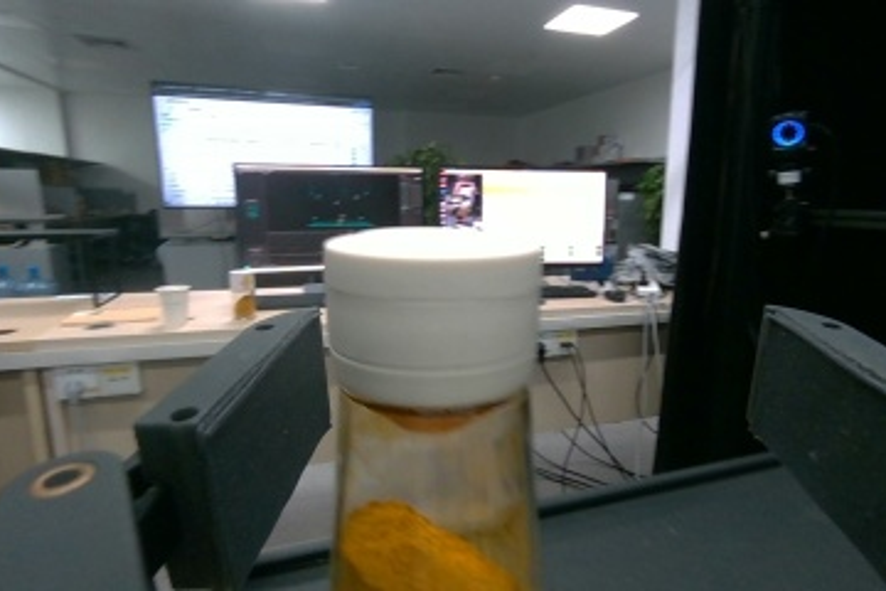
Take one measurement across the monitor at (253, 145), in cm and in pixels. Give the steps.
Physical span ≈ 133.5 cm
Endpoints: (158, 145), (370, 145)
Span in the image = 370 - 158 = 212 px
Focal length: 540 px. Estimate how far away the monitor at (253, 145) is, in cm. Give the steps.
Distance = focal length × physical span / span in the image = 540 × 133.5 / 212 = 340.0 cm
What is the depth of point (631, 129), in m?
5.263
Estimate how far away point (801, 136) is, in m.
1.067
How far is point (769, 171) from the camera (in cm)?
115.5
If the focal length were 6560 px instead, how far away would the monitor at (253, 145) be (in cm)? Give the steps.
Distance = focal length × physical span / span in the image = 6560 × 133.5 / 212 = 4130.9 cm
